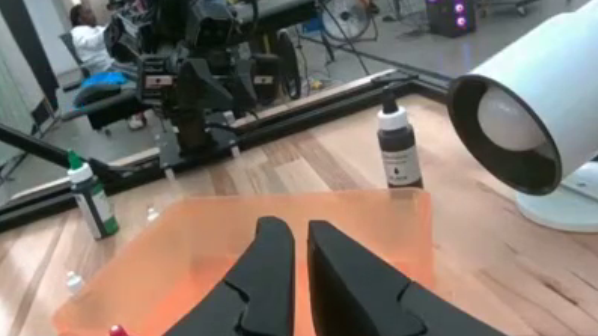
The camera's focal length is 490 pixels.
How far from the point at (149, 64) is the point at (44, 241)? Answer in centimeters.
Approx. 30.1 cm

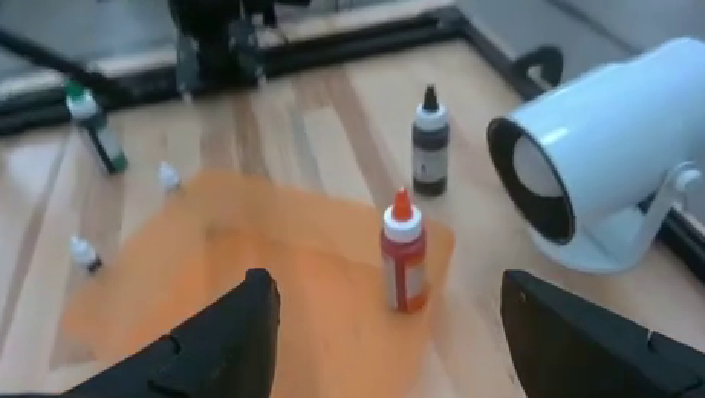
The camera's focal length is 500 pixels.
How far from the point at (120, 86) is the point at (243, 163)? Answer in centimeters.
Approx. 24.9 cm

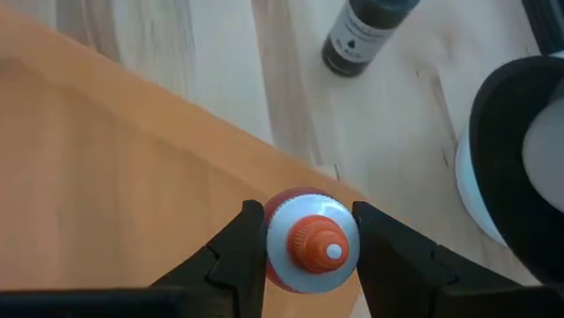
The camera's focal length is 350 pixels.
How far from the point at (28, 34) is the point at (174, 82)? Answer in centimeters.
Approx. 9.8 cm

